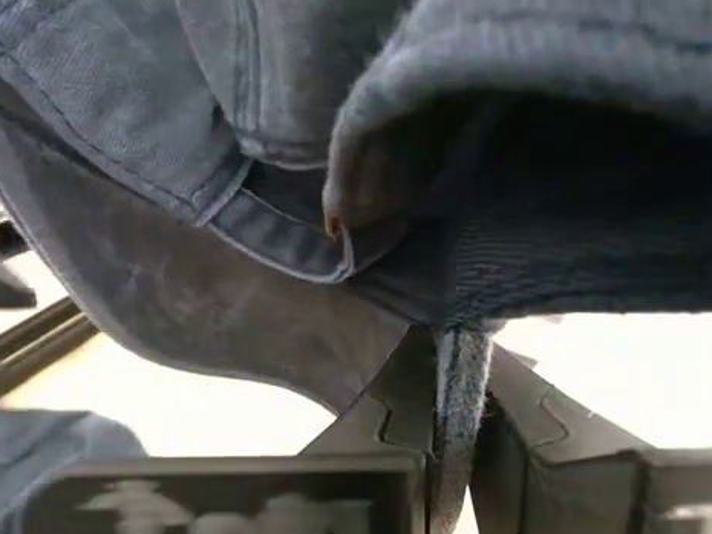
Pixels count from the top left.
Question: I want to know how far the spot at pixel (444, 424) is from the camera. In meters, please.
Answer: 0.072 meters

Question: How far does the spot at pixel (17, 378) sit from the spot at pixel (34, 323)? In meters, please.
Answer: 0.082 meters

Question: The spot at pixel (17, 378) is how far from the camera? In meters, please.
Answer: 0.559 meters

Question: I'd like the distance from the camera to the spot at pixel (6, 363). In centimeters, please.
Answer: 56.5 centimeters

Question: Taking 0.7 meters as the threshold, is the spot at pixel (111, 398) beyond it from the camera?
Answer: no

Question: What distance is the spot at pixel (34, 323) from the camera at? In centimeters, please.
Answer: 62.0 centimeters

